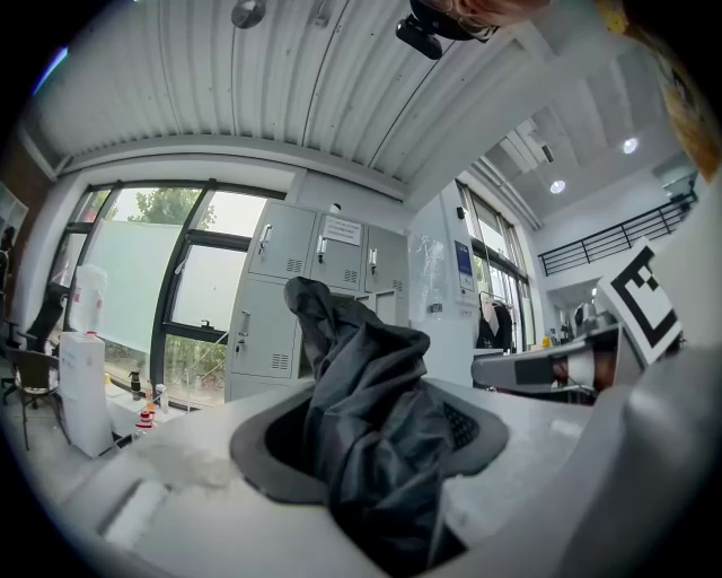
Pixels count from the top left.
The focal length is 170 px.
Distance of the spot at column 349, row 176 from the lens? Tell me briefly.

About 5.0 feet.

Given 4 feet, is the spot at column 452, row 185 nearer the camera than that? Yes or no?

no

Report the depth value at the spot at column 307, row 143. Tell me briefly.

That's 4.3 feet.

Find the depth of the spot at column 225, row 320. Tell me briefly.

3.8 feet from the camera.

